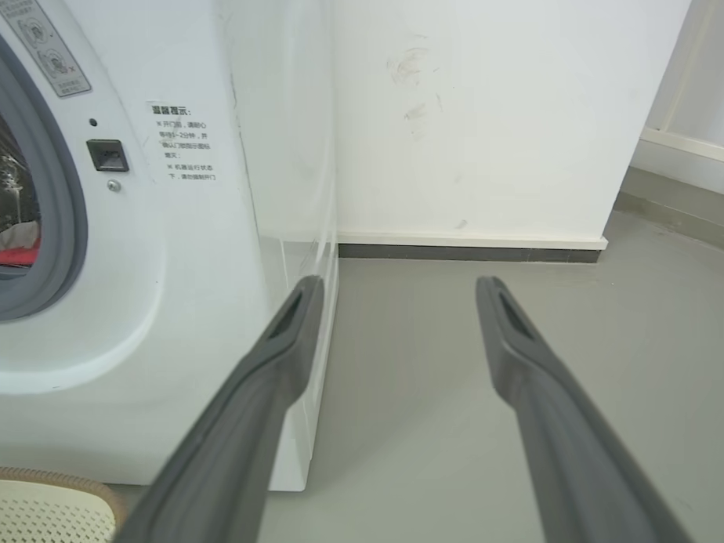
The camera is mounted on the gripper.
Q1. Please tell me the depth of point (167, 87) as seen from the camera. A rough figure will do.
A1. Looking through the camera, point (167, 87) is about 23 centimetres away.

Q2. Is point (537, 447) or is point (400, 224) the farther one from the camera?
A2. Comparing point (400, 224) and point (537, 447), the more distant object is point (400, 224).

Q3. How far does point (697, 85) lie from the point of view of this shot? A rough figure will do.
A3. Point (697, 85) is at a depth of 112 centimetres.

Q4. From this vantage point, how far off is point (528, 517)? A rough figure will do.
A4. In this image, the depth of point (528, 517) is roughly 52 centimetres.

